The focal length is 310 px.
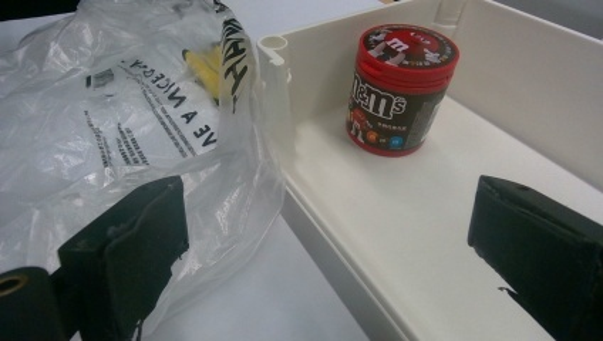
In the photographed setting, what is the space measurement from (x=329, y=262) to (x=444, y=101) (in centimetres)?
19.9

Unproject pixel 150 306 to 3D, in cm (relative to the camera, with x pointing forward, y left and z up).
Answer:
(6.7, 3.3, -3.0)

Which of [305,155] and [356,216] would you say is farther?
[305,155]

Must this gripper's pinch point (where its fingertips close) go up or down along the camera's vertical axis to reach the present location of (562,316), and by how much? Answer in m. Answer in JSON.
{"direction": "down", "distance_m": 0.024}

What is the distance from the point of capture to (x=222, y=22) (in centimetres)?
29.1

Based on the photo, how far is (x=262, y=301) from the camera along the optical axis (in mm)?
165

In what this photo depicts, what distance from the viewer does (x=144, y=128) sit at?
9.86 inches

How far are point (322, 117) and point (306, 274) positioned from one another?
5.31 inches

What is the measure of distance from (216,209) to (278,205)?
0.123 feet

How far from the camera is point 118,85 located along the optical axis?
278 mm

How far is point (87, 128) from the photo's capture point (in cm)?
23.9

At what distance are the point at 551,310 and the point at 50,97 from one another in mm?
306

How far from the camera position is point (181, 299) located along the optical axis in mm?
152

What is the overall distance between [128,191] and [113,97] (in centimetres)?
13.0

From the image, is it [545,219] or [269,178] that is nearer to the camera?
[545,219]

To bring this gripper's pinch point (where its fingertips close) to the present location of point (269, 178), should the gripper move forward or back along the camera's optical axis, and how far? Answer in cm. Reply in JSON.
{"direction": "forward", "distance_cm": 4.9}

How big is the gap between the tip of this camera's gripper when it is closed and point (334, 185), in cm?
10.4

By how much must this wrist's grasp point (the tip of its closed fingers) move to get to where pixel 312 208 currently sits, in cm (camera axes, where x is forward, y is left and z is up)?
(6.0, 0.3, -1.5)

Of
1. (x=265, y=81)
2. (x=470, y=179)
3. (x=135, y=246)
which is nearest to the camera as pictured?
(x=135, y=246)

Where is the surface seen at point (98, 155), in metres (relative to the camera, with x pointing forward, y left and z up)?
(0.227, 0.149, 0.011)

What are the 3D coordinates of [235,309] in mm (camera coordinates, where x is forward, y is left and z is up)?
(162, 34, -73)

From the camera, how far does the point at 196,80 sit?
282mm

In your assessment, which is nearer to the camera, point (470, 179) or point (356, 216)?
point (356, 216)

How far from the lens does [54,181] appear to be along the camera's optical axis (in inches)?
7.46

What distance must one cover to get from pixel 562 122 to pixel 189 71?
30.9 centimetres

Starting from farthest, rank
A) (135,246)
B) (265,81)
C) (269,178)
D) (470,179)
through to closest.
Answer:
(470,179), (265,81), (269,178), (135,246)

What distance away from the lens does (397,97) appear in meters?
0.194
